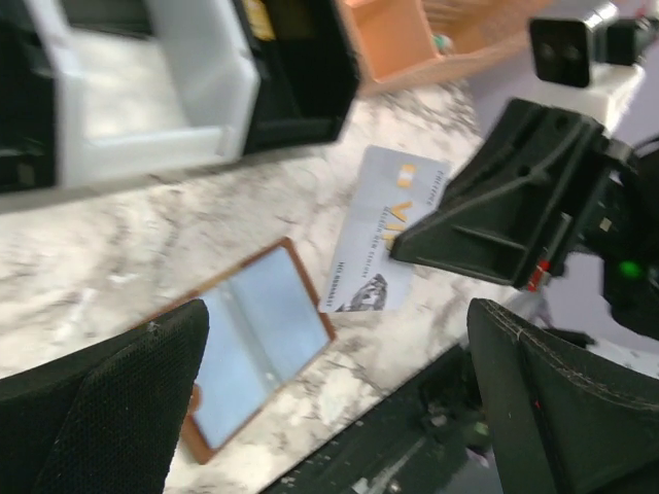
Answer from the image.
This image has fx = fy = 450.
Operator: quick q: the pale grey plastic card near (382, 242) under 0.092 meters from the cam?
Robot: Nope.
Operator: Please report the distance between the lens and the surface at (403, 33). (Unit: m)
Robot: 0.478 meters.
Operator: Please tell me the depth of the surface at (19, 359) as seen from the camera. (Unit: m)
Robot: 0.248 meters.
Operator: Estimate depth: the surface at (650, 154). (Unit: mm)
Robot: 265 millimeters.
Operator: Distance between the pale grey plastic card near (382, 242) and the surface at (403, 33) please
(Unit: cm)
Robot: 34.7 centimeters.
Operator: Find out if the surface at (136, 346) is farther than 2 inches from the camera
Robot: Yep.
